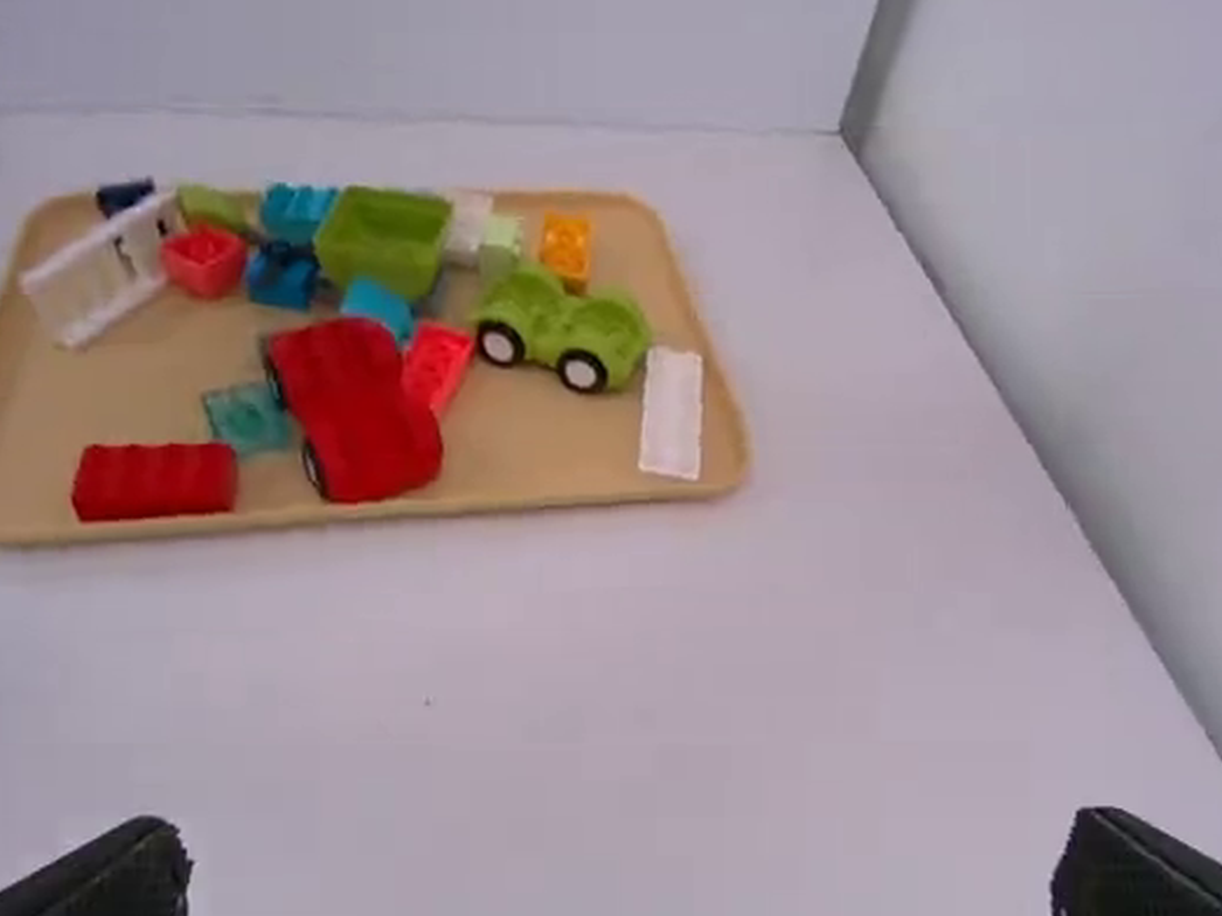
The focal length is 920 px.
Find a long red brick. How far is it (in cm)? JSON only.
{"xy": [155, 482], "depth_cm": 40.0}
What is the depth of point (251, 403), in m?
0.448
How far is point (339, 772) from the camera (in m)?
0.353
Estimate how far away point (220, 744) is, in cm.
35.3
